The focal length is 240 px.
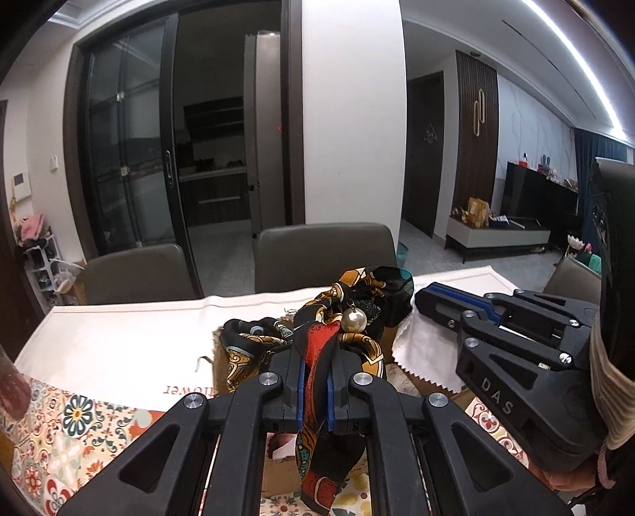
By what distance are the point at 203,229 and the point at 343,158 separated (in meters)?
2.55

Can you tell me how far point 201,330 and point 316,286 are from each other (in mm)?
304

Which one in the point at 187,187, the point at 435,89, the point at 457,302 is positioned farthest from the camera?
the point at 187,187

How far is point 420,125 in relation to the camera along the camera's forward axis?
8.547 feet

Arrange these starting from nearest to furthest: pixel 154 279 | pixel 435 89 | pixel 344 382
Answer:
pixel 344 382
pixel 154 279
pixel 435 89

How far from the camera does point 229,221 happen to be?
10.367ft

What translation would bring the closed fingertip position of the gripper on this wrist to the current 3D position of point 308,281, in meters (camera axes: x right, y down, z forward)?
(-0.016, -0.005, 0.488)

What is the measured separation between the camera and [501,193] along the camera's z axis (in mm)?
2257

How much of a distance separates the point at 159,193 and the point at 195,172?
203.6 cm

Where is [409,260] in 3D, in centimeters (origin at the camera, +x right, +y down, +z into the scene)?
(93.1, -8.8, 226.7)

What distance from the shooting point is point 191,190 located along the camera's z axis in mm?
2884

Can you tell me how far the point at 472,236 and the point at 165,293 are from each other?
96.82 inches

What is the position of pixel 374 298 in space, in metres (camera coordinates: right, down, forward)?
(0.041, 0.020, 0.163)

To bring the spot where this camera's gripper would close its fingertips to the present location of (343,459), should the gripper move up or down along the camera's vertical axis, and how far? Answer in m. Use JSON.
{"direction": "down", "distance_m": 0.054}

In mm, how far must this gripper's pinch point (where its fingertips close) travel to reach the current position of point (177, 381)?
333

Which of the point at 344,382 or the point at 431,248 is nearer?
the point at 344,382

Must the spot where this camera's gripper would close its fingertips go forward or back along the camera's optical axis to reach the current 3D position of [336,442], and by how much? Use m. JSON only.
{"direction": "back", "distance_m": 0.042}

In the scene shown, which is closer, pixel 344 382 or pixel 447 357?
pixel 344 382

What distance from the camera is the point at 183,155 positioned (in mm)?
2853

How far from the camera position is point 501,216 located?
6.970ft

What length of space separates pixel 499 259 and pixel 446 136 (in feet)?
4.98

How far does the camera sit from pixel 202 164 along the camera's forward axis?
2.97 m

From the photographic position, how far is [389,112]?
109.9 centimetres

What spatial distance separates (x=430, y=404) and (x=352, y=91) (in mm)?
1379

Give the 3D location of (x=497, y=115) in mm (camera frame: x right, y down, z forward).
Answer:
(2064, -1750, 1749)

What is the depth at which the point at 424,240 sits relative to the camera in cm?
272.1

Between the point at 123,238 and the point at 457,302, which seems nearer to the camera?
the point at 457,302
